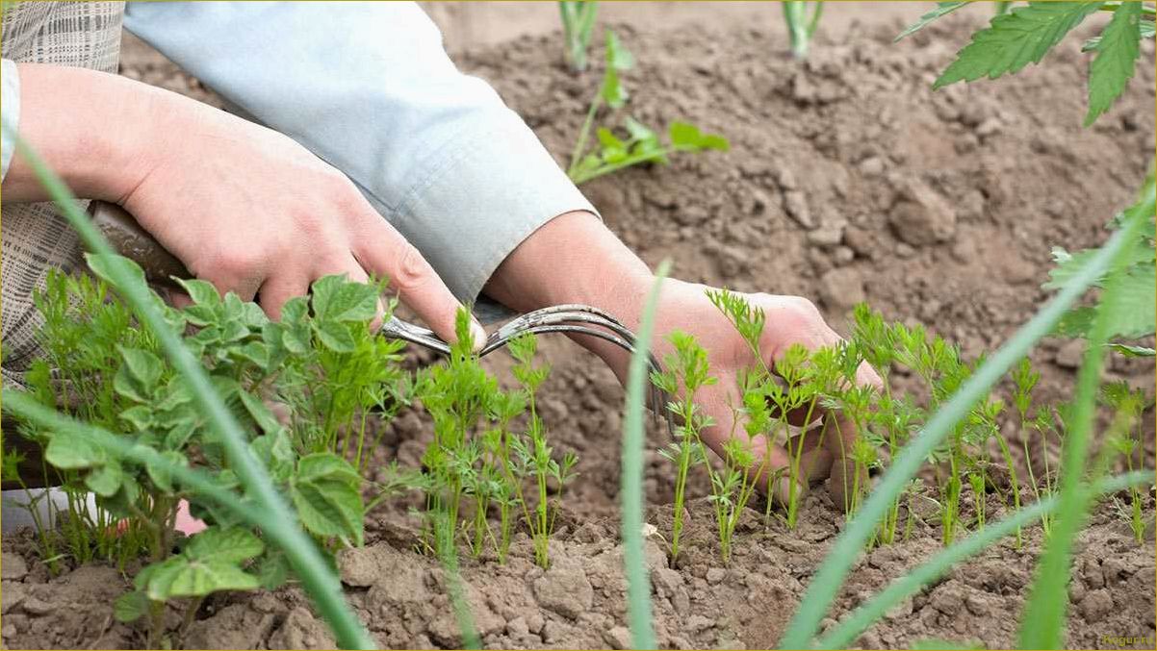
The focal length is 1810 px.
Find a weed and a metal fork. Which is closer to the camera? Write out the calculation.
Weed: at (633, 127), depth ≈ 119.8 cm
Metal fork: at (394, 326), depth ≈ 71.9 cm
Depths: 71.9 < 119.8
Closer: metal fork
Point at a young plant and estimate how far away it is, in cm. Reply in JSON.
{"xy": [538, 449], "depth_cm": 69.9}
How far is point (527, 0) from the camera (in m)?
1.478
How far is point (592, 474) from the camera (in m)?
1.006
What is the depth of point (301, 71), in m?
0.847
